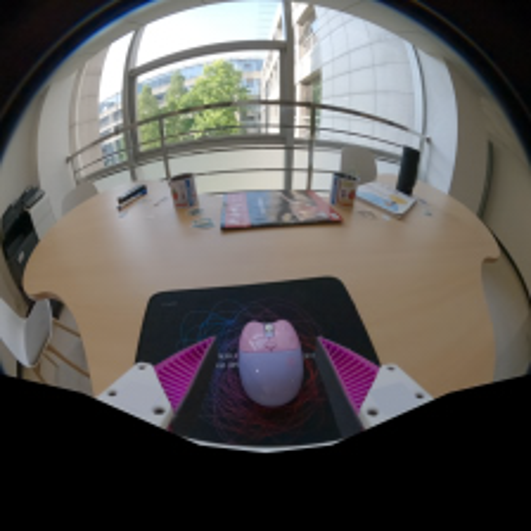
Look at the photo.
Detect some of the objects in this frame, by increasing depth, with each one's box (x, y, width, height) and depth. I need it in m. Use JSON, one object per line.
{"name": "black mouse pad", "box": [135, 277, 244, 169], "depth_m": 0.169}
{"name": "pink and purple computer mouse", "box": [239, 320, 64, 88], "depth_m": 0.172}
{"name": "mug", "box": [168, 173, 31, 33], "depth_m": 0.493}
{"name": "book", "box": [220, 190, 121, 40], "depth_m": 0.504}
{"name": "book", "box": [356, 183, 61, 35], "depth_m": 0.595}
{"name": "black cylindrical speaker", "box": [396, 147, 24, 47], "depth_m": 0.654}
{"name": "white chair", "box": [339, 145, 38, 40], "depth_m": 1.255}

